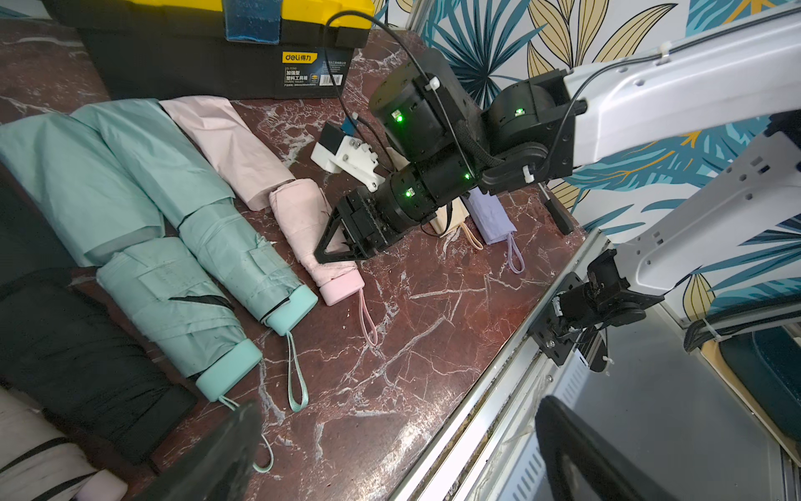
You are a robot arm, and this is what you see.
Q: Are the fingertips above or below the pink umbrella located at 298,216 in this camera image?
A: below
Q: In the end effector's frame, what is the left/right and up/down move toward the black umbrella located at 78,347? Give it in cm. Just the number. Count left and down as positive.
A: [+25.4, +7.7]
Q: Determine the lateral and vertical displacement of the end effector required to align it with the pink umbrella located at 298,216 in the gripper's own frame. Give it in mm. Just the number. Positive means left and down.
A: [+125, +35]
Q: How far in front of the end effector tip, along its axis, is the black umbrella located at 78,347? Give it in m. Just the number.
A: 0.102
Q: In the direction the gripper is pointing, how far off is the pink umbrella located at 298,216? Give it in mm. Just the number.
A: 265
